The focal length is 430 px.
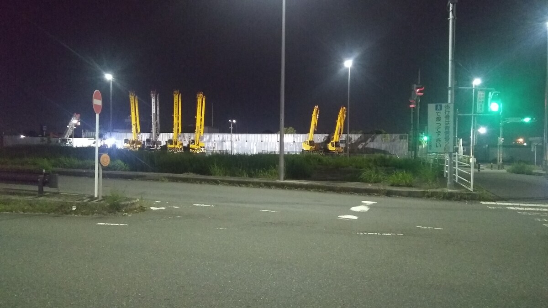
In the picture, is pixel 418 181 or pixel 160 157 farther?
pixel 160 157

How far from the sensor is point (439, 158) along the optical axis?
27.9 meters

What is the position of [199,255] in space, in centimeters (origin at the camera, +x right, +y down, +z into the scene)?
(-118, 162, 680)

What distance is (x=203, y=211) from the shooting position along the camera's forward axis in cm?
1135

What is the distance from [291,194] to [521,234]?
816 cm

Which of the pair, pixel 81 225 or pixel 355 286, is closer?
pixel 355 286

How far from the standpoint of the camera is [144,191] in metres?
15.6

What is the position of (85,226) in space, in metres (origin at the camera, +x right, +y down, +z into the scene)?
(-4.02, 1.53, 9.08)

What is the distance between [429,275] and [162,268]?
12.4 ft

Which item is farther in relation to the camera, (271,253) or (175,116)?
(175,116)

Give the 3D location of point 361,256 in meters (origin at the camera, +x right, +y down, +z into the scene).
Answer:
(1.40, 1.65, 6.84)

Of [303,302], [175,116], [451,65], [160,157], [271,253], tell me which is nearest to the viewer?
[303,302]

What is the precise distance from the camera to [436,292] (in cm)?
525

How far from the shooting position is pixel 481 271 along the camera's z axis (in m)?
6.17

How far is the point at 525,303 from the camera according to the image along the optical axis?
16.2ft

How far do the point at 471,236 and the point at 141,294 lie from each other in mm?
6577

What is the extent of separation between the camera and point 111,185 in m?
17.6

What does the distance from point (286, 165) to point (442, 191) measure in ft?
26.8

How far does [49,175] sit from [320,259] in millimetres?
8901

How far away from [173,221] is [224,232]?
1647 mm

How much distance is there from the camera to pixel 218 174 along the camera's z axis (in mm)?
21172

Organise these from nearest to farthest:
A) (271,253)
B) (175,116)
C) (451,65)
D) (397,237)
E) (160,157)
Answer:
(271,253)
(397,237)
(451,65)
(160,157)
(175,116)

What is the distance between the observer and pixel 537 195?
15.7m
